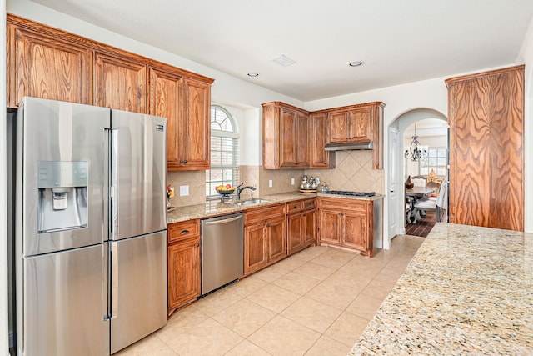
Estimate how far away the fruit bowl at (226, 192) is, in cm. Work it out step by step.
Opposite edges: (215, 188), (235, 191)
True size ≈ 26.7 cm
Size in the image = √((235 - 215)² + (191 - 188)²) = 20 px
Focal length ≈ 280 px
Depth = focal length · true size / size in the image = 280 · 26.7 / 20 = 373.8 cm
